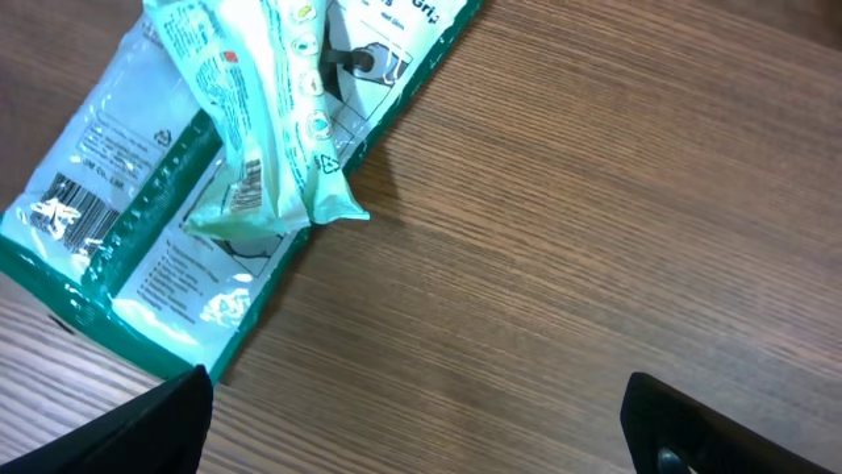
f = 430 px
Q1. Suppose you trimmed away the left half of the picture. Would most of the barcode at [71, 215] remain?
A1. no

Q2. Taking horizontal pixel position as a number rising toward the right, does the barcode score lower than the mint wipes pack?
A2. yes

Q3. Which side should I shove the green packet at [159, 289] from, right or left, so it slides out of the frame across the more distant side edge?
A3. left

